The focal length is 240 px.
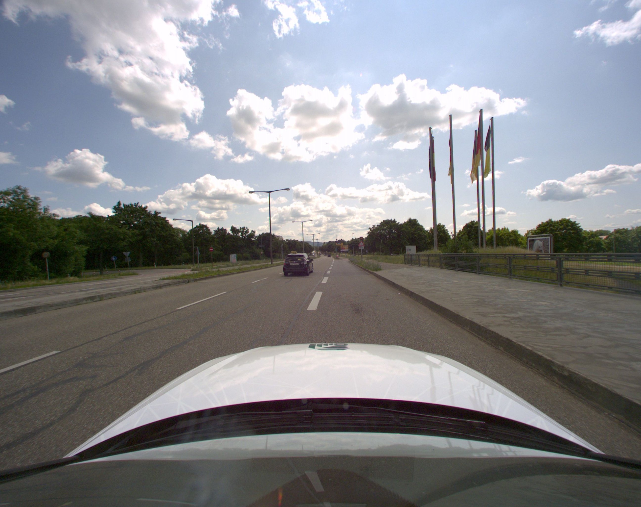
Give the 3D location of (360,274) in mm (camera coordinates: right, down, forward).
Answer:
(2571, 1571, 17306)

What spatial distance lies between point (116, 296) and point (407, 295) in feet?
34.3

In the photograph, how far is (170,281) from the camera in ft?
38.3

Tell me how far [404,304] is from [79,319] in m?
8.22

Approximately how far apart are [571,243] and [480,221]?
55.8 m

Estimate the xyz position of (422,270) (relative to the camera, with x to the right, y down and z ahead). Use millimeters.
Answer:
(6322, 1168, 15515)

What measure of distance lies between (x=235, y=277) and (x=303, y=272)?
4.43 metres

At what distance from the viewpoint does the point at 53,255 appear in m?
25.7

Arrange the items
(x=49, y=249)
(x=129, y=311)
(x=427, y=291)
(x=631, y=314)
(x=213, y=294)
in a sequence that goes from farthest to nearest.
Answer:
(x=49, y=249) > (x=213, y=294) > (x=427, y=291) > (x=129, y=311) > (x=631, y=314)

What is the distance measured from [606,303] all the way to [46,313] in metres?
13.5

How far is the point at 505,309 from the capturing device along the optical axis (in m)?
5.17

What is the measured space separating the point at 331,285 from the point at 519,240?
3409 inches

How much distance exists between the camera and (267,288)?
10.4 metres

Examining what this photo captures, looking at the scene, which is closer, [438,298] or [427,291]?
[438,298]

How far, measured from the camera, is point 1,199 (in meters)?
18.8

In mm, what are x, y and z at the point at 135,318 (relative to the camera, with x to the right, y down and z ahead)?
(-4526, 1561, 5742)

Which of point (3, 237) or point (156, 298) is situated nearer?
point (156, 298)

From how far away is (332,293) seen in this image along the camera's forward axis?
8.97 meters

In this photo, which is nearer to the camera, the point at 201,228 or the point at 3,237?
the point at 3,237

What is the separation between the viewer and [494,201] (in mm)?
34061

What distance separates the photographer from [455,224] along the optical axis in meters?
33.0

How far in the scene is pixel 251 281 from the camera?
528 inches

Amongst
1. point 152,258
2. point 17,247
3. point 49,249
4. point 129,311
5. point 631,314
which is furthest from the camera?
point 152,258
